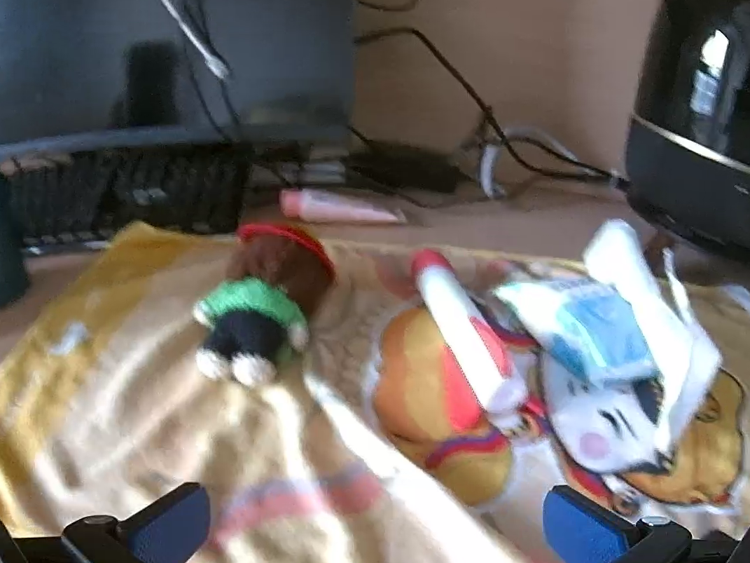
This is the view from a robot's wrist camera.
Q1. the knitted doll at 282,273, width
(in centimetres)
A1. 6.9 cm

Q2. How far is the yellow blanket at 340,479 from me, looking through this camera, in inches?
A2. 10.9 in

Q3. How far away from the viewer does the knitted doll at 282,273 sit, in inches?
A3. 13.3 in

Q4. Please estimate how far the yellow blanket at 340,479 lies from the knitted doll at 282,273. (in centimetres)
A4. 14.2 cm

